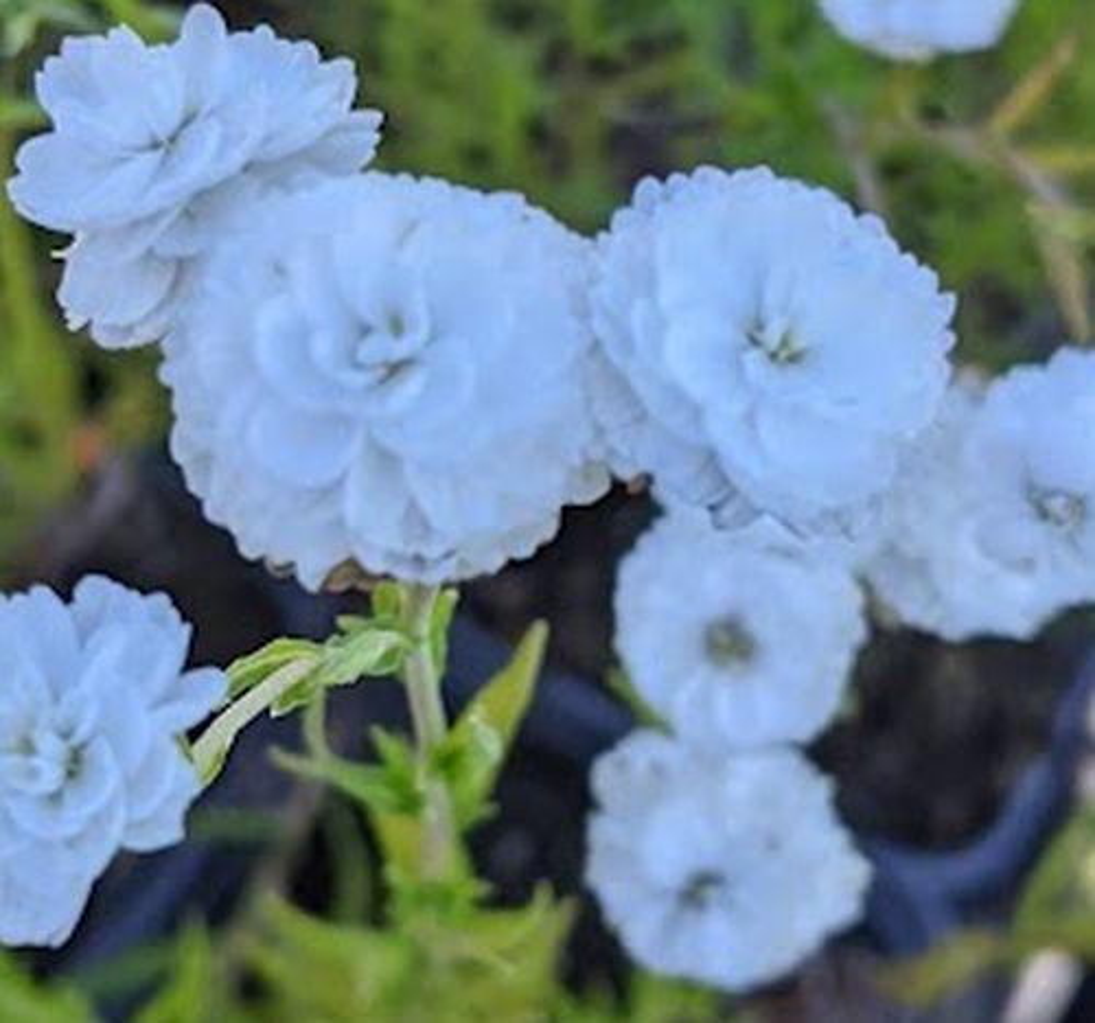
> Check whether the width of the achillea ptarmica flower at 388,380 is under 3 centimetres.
Yes
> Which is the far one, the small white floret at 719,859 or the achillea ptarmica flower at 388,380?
The small white floret, I'd say.
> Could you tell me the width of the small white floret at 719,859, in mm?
Around 13 millimetres, I'd say.
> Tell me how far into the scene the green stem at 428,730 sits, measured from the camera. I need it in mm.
The depth is 169 millimetres.
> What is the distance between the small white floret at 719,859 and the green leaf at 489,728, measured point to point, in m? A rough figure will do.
Close to 0.04 metres.
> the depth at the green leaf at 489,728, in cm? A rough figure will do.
Around 17 centimetres.
